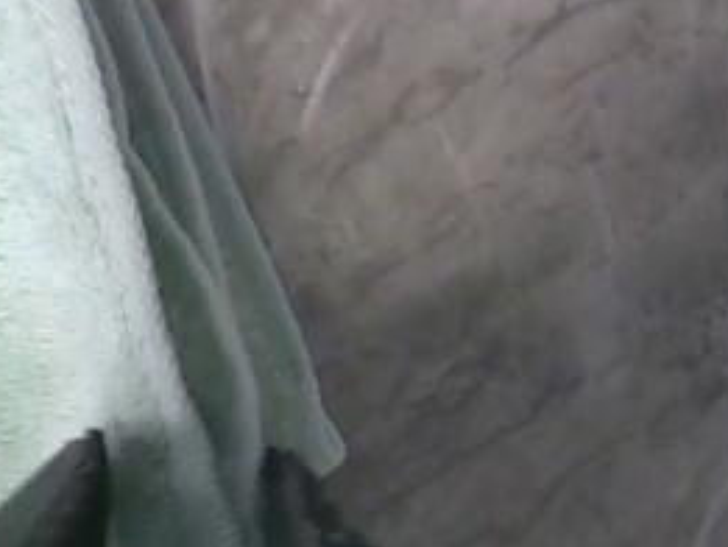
Find the depth of the surface at x=550, y=450. Measure in cm. A rough figure will do. Answer: 17
Measure the surface at x=645, y=280 to the surface at x=550, y=450, straight line. Measure in cm. A rough figure will do. Answer: 3
depth from camera for the surface at x=221, y=76
Measure in cm. A rough figure will do. Answer: 17
Please determine how far apart the surface at x=258, y=65 and the surface at x=573, y=322 are. Measure in cm. A rough figure will do. Answer: 6
Distance of the surface at x=645, y=280 from the lens? Measure in cm. A rough figure will do. Answer: 17
How far is the surface at x=472, y=277 from where the picture was taken? Measure in cm. A rough figure will do. Answer: 17
What's the distance to the surface at x=442, y=464 from the camera position? Measure in cm. A rough figure will do. Answer: 17
